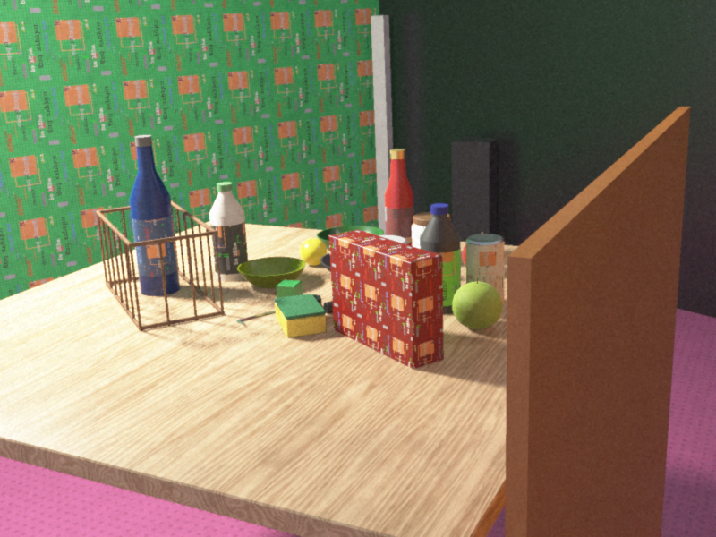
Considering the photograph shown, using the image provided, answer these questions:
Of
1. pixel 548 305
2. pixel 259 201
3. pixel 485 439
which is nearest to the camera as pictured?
pixel 548 305

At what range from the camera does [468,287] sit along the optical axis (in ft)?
4.504

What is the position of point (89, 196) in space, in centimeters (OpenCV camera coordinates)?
(-124.7, -33.5, 396.8)

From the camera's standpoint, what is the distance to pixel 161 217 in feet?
5.247

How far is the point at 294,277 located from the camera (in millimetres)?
1639

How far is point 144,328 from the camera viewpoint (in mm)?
1451

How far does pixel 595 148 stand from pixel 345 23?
1.616 metres

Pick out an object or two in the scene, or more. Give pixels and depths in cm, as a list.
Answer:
- bottle [152,225]: 159.5 cm

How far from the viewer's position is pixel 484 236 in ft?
4.858

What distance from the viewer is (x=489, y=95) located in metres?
4.345

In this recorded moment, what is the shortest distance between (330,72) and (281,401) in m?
3.766

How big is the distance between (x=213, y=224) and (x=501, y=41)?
290.4cm

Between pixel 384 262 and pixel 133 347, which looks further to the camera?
pixel 133 347

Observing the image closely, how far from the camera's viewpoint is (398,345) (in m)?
1.265

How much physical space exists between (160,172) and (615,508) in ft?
10.907

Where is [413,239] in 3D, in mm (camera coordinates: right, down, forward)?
(115, -60, 1751)

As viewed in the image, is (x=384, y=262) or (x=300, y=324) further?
(x=300, y=324)

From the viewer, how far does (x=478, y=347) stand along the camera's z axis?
1317mm
